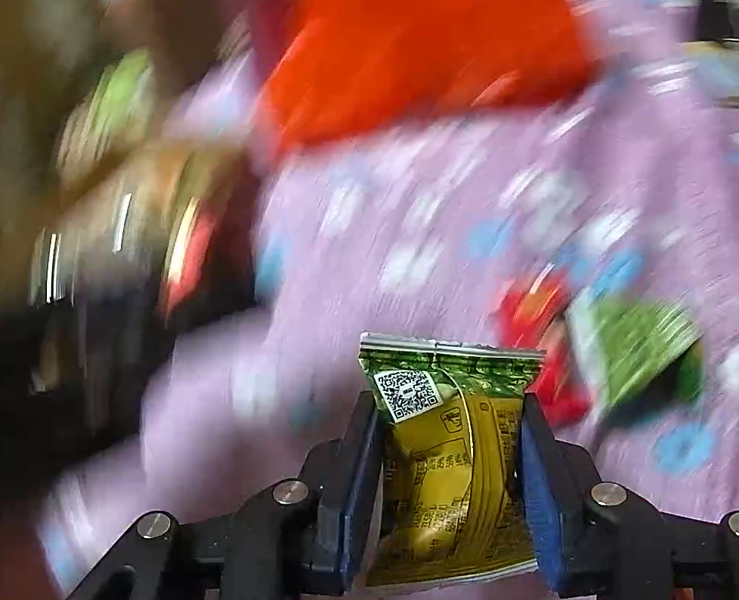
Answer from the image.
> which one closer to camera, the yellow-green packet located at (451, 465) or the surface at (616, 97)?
the yellow-green packet located at (451, 465)
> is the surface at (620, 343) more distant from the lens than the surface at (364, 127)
no
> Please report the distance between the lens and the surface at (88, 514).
19.5 centimeters
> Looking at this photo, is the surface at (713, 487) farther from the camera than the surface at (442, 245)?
no
